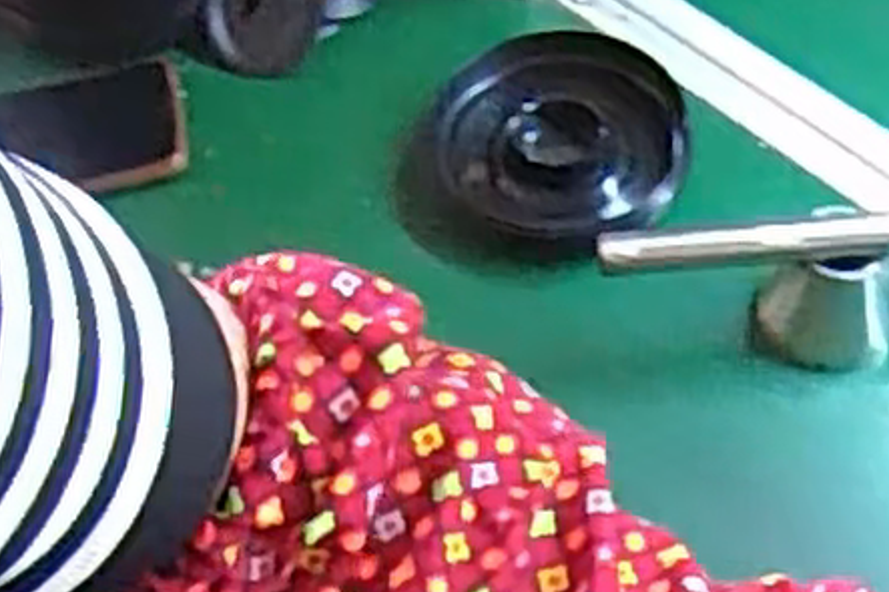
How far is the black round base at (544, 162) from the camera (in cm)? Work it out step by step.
Endpoints: (402, 151), (689, 151)
Real size ≈ 13.5 cm
Size in pixels = 689 − 402 = 287 px
Focal length ≈ 1450 px
Depth = focal length × real size ÷ size in pixels = 1450 × 13.5 ÷ 287 = 68.2 cm
